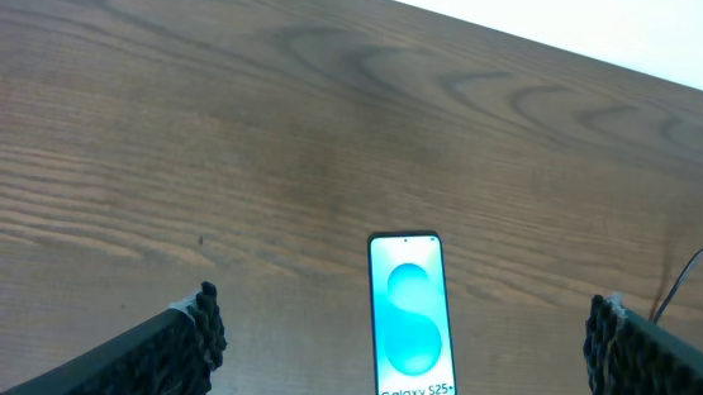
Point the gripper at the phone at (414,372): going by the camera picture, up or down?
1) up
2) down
2
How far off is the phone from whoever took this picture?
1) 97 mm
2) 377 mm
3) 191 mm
2
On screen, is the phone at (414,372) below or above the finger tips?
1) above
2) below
2
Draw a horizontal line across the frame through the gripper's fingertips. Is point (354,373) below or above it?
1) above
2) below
2
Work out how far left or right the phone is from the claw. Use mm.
right: 6 mm
